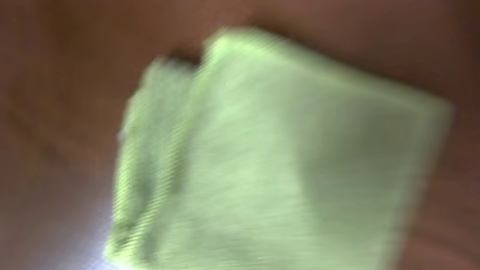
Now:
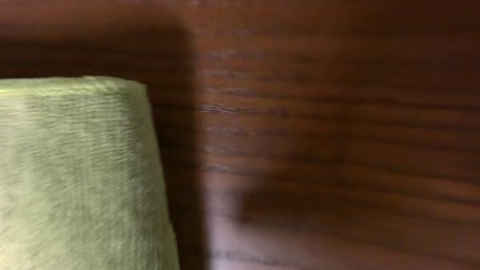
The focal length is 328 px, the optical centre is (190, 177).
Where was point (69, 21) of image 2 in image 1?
[350, 56]
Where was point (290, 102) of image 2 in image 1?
[466, 150]
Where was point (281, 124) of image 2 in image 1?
[457, 160]
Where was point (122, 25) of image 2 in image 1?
[384, 73]
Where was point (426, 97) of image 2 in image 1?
out of view
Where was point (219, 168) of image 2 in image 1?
[410, 174]
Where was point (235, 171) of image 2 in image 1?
[420, 178]
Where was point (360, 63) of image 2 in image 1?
out of view
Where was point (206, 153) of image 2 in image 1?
[406, 163]
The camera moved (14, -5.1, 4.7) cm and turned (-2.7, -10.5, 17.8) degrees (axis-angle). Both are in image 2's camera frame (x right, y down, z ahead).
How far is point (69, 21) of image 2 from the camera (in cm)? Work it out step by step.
In image 1: (350, 56)
Lens distortion: small
Without the rotation = (350, 56) rotated by (2.7, 10.5, -17.8) degrees = (381, -35)
Parallax in x = 381 − 69 = 312 px
Pixels from centre = 381 − 190 = 191 px
Depth = (focal length × move right − pixels from centre × move ahead) / parallax = (328 × 14 − 191 × 4.7) / 312 = (4592 − 897.7) / 312 = 3694.3 / 312 = 11.8 cm
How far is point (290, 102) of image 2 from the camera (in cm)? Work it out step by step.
In image 1: (466, 150)
Lens distortion: small
Without the rotation = (466, 150) rotated by (2.7, 10.5, -17.8) degrees = (562, 16)
Parallax in x = 562 − 290 = 272 px
Pixels from centre = 562 − 190 = 372 px
Depth = (focal length × move right − pixels from centre × move ahead) / parallax = (328 × 14 − 372 × 4.7) / 272 = (4592 − 1748.4) / 272 = 2843.6 / 272 = 10.5 cm
